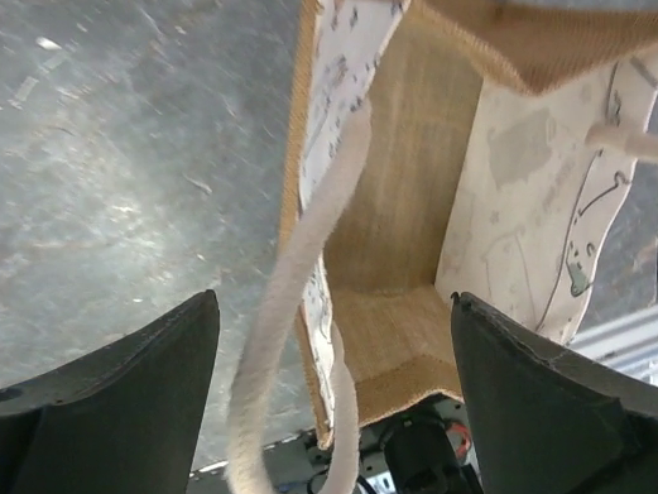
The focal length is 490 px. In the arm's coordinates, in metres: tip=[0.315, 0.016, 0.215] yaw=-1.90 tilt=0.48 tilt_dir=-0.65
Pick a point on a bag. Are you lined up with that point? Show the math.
Bag: at (467, 139)
Going straight down, the gripper lands at: (285, 152)
Error right in the picture ≈ 0.130 m
Error up in the picture ≈ 0.005 m
Picture right, in the arm's axes = (cos(yaw), sin(yaw)) = (cos(-1.90), sin(-1.90)) = (-0.323, -0.946)
Picture up, in the arm's axes = (-sin(yaw), cos(yaw)) = (0.946, -0.323)
Move = error right × picture right + error up × picture up = 0.130 × (-0.323, -0.946) + 0.005 × (0.946, -0.323) = (-0.037, -0.125) m
New position = tip + move = (0.315, 0.016) + (-0.037, -0.125) = (0.278, -0.109) m
Length of the move = √((-0.037)² + (-0.125)²) = 0.130 m
Lined up (within 0.02 m)? 0.130 ≥ 0.02, so no
